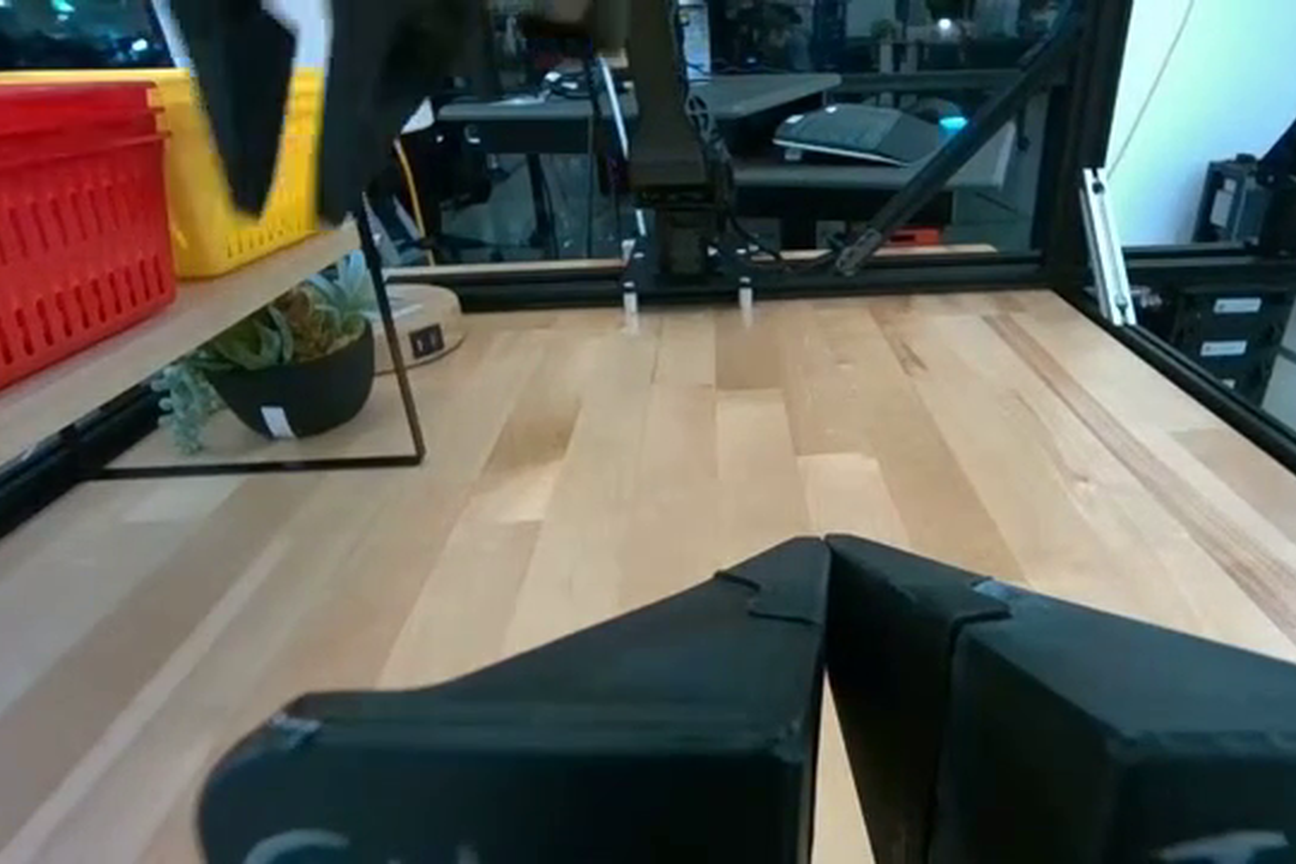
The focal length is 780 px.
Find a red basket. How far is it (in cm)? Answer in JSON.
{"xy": [78, 279], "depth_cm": 24.2}
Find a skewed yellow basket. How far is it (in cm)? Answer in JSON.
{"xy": [222, 238], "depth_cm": 30.8}
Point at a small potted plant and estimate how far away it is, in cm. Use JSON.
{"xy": [284, 368], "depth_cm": 48.9}
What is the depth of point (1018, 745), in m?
0.054
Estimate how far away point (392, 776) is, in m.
0.038
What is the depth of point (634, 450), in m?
0.502
